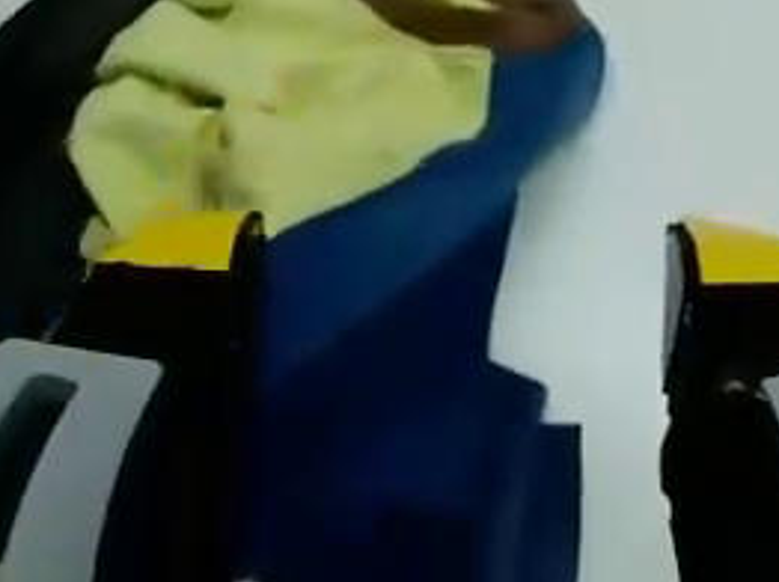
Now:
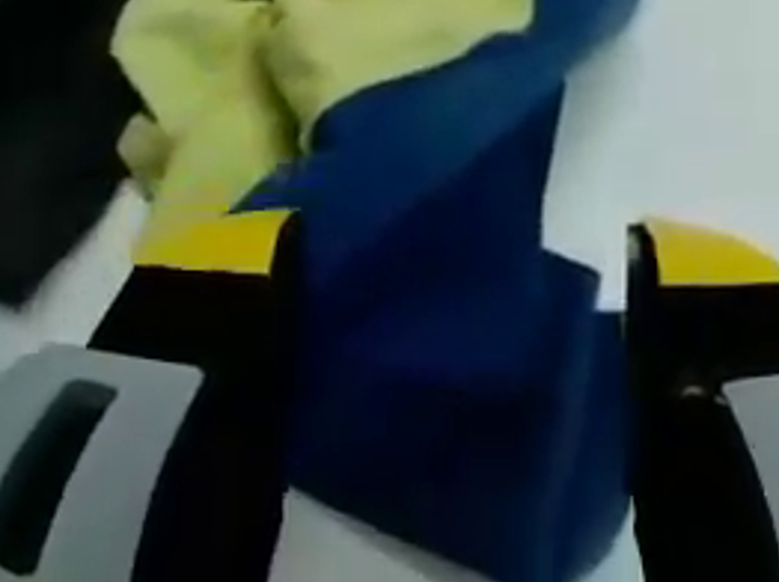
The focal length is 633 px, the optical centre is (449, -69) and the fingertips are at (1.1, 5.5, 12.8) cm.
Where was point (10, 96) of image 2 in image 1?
out of view
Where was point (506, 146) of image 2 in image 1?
[458, 257]
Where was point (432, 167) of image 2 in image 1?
[382, 278]
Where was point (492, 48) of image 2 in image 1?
[442, 161]
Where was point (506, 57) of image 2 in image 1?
[458, 170]
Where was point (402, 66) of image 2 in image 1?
[347, 192]
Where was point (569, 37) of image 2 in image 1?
[524, 142]
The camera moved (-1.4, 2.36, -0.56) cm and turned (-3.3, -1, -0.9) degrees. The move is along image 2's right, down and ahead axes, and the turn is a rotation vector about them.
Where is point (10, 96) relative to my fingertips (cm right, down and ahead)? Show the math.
Match in image 1: out of view, so can't triangulate
Depth by eye ≈ 19.8 cm
Right of the camera ≈ -17.2 cm
Down from the camera ≈ 6.5 cm
Offset = (right, down, depth) - fingertips = (-17.2, 6.5, 19.8) - (1.1, 5.5, 12.8) = (-18.3, 1.0, 7.0) cm
Between the fingers? no
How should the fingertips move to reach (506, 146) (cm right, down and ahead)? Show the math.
Match in image 1: (458, 257)
Lens distortion: too large to triangulate
Depth by eye ≈ 16.3 cm
Right of the camera ≈ 1.5 cm
Down from the camera ≈ 5.8 cm
Offset = (right, down, depth) - fingertips = (1.5, 5.8, 16.3) - (1.1, 5.5, 12.8) = (0.4, 0.3, 3.5) cm
Between the fingers? no
